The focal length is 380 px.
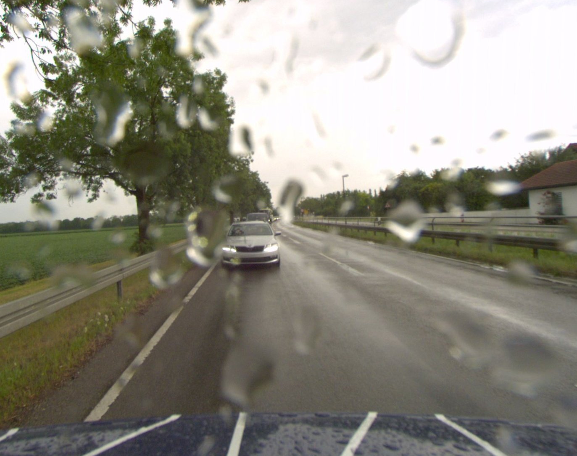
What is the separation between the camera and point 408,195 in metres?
45.6

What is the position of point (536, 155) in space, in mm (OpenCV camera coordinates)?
(22403, -6755, 38285)

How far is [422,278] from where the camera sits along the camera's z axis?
9.97m

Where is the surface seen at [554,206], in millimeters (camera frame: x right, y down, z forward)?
(18626, -1544, 29878)

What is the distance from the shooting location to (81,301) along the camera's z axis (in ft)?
17.0

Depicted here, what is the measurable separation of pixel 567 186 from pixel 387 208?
29.6 metres

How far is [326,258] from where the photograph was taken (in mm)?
14592

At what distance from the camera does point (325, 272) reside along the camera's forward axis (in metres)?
10.9

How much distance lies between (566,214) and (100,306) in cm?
3169

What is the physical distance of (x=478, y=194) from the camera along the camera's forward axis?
36740 millimetres

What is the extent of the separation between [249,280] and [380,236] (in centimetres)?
1447

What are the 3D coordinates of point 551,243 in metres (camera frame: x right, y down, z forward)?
(6.72, 0.38, 10.89)

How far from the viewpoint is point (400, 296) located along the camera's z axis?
7867 mm

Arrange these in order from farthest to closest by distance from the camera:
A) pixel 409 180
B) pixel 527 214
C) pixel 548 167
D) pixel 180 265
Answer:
pixel 409 180 > pixel 548 167 > pixel 527 214 > pixel 180 265

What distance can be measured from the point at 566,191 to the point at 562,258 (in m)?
21.2

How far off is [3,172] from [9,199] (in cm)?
224

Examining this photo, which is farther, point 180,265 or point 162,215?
point 162,215

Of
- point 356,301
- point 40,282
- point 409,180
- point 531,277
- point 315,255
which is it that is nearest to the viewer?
point 356,301

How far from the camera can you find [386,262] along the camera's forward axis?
13.1 metres

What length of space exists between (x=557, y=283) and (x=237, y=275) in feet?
24.9

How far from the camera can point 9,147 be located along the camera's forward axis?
14.7 metres

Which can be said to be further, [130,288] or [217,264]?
[217,264]

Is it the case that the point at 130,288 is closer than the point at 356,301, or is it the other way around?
the point at 356,301
